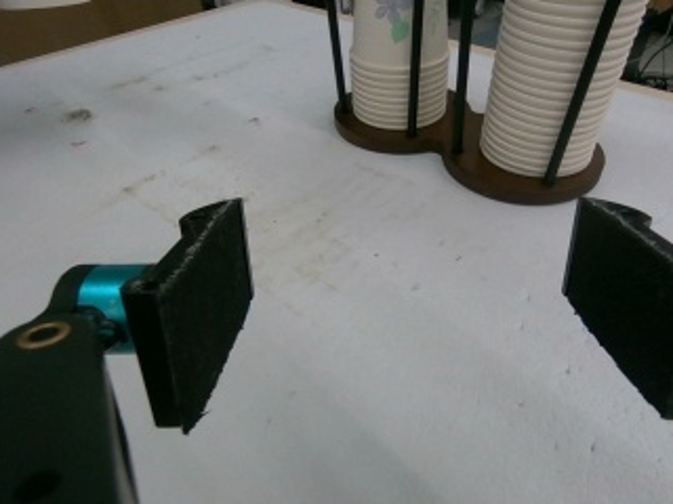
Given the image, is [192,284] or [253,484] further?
[253,484]

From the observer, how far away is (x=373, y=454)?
0.17 meters

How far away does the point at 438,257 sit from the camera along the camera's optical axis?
245 millimetres

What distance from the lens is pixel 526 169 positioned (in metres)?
0.27

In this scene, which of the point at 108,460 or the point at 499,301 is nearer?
the point at 108,460

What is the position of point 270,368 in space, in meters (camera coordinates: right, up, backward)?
(-0.028, -0.051, -0.202)

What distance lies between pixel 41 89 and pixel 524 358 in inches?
19.51

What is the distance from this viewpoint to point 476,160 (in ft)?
0.96

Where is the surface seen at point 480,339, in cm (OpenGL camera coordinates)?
(6.6, -4.0, -20.4)

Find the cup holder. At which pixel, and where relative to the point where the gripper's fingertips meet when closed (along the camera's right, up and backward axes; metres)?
(474, 158), offset (0.073, 0.068, -0.184)

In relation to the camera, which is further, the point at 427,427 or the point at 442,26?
the point at 442,26

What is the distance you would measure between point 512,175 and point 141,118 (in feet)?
1.00

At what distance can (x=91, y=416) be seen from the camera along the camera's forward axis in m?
0.06

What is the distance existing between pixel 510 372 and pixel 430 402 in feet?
0.12

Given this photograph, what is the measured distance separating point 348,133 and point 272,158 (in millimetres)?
59

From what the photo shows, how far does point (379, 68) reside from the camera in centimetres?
30.6

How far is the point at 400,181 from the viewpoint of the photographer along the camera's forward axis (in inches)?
11.83

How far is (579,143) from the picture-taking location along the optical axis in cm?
25.9
